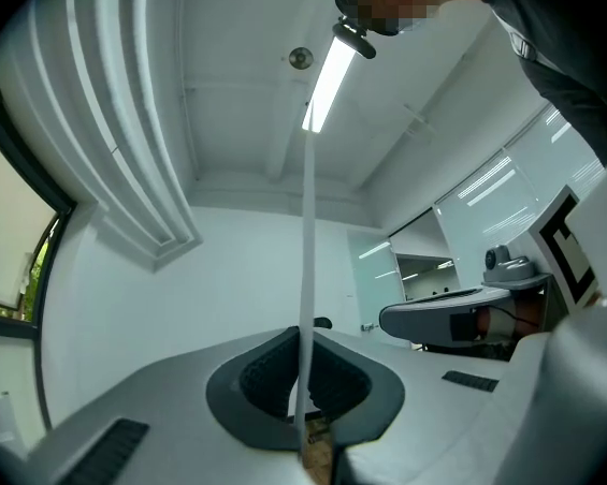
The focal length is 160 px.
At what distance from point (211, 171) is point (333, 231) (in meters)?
2.23

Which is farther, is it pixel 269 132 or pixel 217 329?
pixel 269 132

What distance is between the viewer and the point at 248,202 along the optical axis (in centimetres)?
233.1

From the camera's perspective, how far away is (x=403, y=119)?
1833 millimetres

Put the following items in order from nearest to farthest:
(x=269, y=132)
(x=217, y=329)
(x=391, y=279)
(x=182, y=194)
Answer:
1. (x=182, y=194)
2. (x=217, y=329)
3. (x=269, y=132)
4. (x=391, y=279)

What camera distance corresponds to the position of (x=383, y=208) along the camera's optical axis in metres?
2.79

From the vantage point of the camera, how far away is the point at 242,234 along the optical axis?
1966mm

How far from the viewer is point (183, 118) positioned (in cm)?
141.7

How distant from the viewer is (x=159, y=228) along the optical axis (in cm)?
143.1

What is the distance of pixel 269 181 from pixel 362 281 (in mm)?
2152

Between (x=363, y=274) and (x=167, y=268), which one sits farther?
(x=363, y=274)

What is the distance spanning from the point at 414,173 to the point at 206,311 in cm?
329.1

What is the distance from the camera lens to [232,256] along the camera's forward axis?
180.5 centimetres

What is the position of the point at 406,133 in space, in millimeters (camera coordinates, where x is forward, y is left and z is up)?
(2126, -1663, 1770)

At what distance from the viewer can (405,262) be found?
335.7 cm

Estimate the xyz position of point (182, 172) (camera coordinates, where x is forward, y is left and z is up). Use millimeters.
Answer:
(1748, 1584, 955)

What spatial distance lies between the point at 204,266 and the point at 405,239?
3341 millimetres
